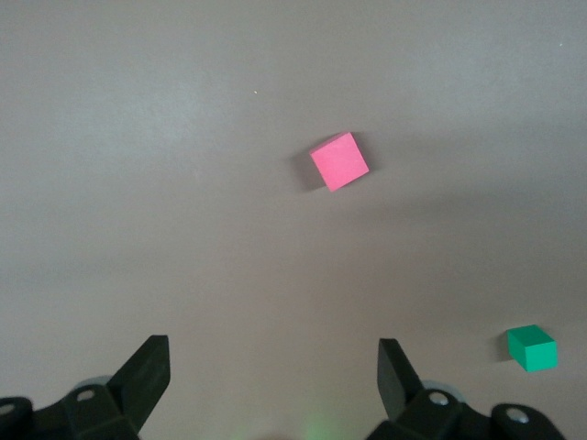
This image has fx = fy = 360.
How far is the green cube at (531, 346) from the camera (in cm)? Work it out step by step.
Real size ~ 7.1 cm
Edges: (527, 325), (536, 370)
Size in the image = sqrt((536 - 527)**2 + (370 - 325)**2) = 46 px
Distance from the camera = focal length * real size / size in the image = 360 * 7.1 / 46 = 55.6 cm
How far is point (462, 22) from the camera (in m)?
0.486
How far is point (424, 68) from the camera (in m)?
0.500
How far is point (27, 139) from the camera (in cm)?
52.4
